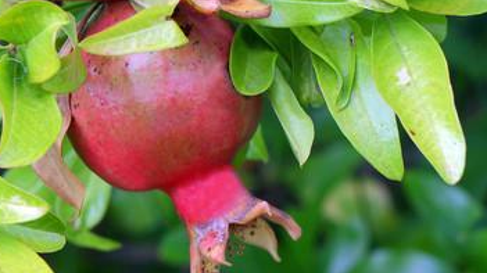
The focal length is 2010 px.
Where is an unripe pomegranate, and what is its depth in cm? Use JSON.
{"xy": [178, 136], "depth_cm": 44.2}
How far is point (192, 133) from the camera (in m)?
0.443
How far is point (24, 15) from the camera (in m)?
0.436
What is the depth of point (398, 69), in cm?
44.1
